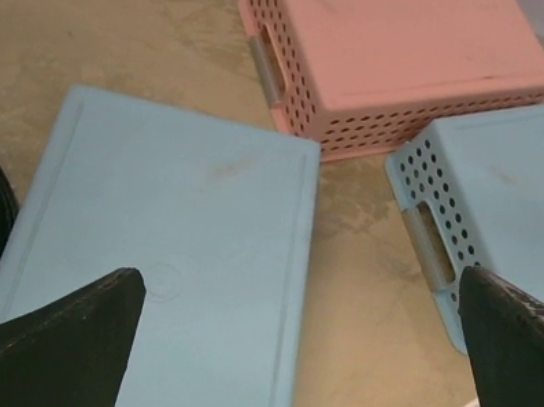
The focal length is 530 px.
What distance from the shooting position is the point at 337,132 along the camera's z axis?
1.550 ft

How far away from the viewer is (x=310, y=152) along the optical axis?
1.365 feet

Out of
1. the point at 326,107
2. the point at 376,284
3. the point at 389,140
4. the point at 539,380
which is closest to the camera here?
the point at 539,380

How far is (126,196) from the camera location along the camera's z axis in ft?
1.215

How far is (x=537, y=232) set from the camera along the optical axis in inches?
16.98

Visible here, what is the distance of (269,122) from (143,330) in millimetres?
250

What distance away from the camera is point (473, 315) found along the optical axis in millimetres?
129

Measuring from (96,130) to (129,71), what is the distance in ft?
0.466

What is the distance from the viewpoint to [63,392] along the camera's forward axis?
10.8cm

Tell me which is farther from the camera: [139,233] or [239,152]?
[239,152]

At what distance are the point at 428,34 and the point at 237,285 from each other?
30.7 centimetres

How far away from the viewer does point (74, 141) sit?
379 mm

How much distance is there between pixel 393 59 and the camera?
0.472 m

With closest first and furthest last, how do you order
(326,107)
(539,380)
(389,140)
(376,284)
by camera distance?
(539,380)
(326,107)
(376,284)
(389,140)

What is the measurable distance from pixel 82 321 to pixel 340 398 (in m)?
0.353

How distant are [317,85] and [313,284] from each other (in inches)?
6.68

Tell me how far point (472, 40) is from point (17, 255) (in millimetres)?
434

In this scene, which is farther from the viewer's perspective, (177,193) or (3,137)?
(3,137)

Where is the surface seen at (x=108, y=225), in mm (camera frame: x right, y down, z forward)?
(-105, 14, 360)

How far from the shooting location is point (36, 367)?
99mm

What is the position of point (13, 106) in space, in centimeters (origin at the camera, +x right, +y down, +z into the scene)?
(-21.7, -8.2, 47.0)

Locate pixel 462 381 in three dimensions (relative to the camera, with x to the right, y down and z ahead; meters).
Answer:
(0.167, 0.156, 0.455)

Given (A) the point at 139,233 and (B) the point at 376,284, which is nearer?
(A) the point at 139,233
